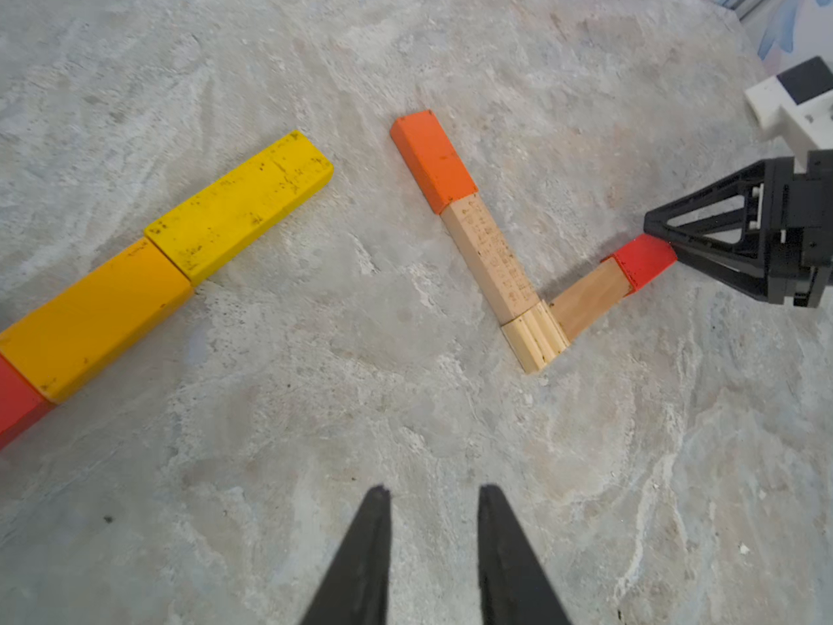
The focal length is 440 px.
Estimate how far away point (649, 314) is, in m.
0.322
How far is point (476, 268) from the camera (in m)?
0.265
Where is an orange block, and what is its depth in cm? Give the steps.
Location: (429, 155)
Edge pixels: (406, 116), (456, 200)
Span in pixels = √((456 − 406)² + (200 − 116)²) = 98 px
Actual span ≈ 5.9 cm
Distance from the camera = focal length × actual span ÷ span in pixels = 440 × 5.9 ÷ 98 = 26.5 cm
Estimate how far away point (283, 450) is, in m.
0.195
